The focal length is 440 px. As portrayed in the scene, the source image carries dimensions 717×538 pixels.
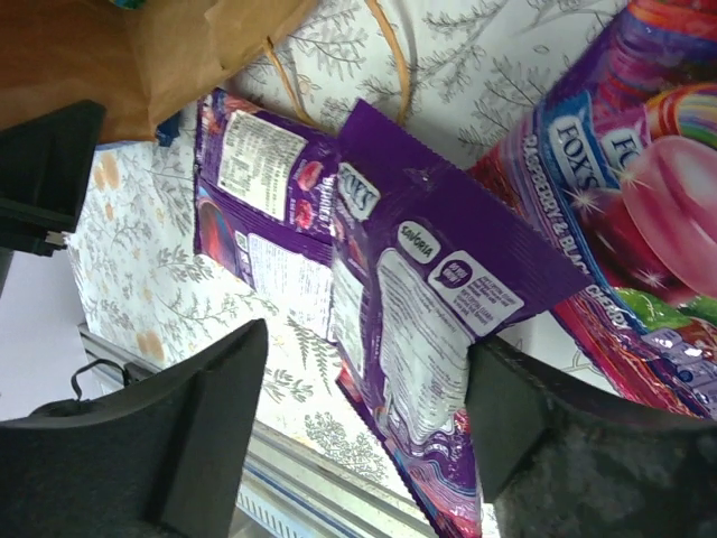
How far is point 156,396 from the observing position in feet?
0.265

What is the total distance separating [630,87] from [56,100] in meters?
0.312

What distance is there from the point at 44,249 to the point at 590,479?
293 millimetres

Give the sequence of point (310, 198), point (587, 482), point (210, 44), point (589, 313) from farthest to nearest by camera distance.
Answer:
point (210, 44)
point (310, 198)
point (589, 313)
point (587, 482)

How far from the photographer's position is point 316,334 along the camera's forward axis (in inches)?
11.98

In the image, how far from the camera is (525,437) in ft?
0.273

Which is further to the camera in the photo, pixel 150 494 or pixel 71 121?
pixel 71 121

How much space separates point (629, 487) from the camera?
0.055m

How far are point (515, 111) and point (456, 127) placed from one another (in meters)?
0.027

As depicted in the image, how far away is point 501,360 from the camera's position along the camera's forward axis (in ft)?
0.335

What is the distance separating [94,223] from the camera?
1.778ft

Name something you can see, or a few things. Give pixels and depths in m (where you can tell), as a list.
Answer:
- thin cord handle (403, 71)
- glossy purple snack packet (437, 291): 0.138 m

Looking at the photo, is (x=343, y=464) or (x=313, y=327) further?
(x=343, y=464)

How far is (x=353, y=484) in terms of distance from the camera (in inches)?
12.66

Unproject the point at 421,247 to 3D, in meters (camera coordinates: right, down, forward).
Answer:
(0.019, -0.009, 0.144)

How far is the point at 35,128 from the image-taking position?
0.845ft

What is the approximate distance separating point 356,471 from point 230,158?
9.09 inches

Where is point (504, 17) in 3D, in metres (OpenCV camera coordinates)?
(0.056, -0.101, 0.171)
